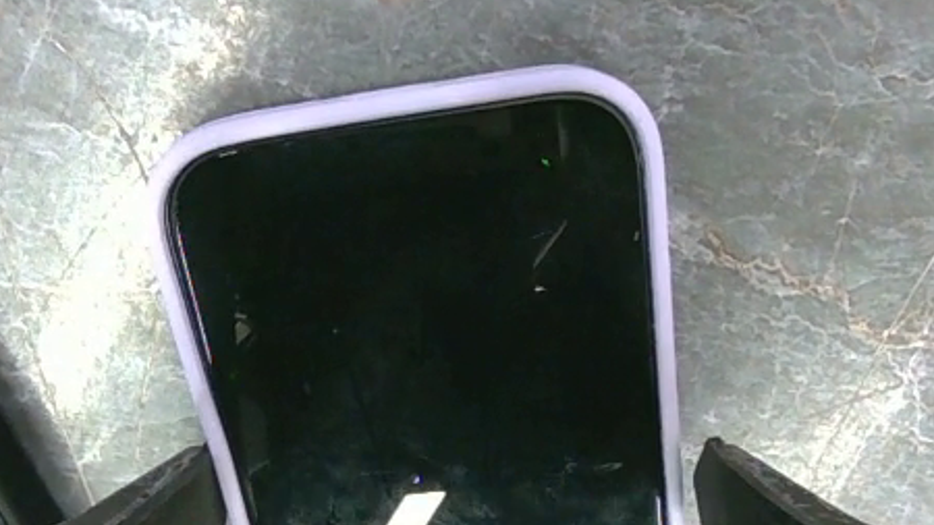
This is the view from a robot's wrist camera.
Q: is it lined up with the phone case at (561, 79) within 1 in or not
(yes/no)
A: No
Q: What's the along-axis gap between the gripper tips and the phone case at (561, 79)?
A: Approximately 1.2 in
